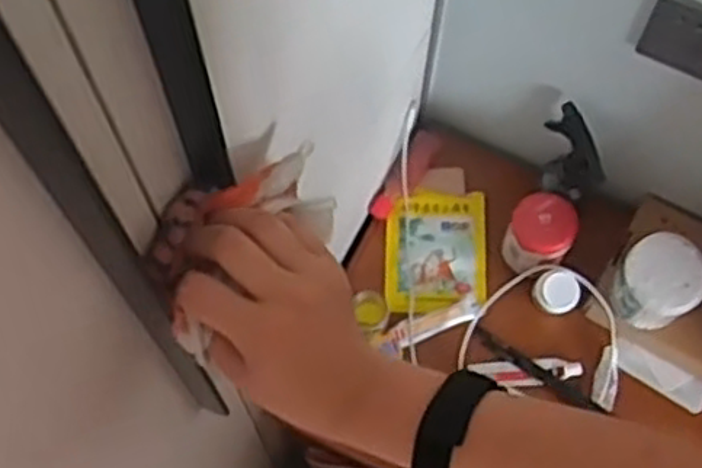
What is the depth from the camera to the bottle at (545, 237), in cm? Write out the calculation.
Edges: (540, 190), (540, 265)
Real size parallel to the image plane ≈ 8.2 cm
Size in the image = 265 − 190 = 75 px
Focal length ≈ 930 px
Distance = focal length × real size / size in the image = 930 × 8.2 / 75 = 101.7 cm
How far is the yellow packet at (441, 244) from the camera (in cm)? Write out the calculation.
Edges: (422, 190), (422, 314)
Real size parallel to the image plane ≈ 14.0 cm
Size in the image = 314 − 190 = 124 px
Distance = focal length × real size / size in the image = 930 × 14.0 / 124 = 105.0 cm
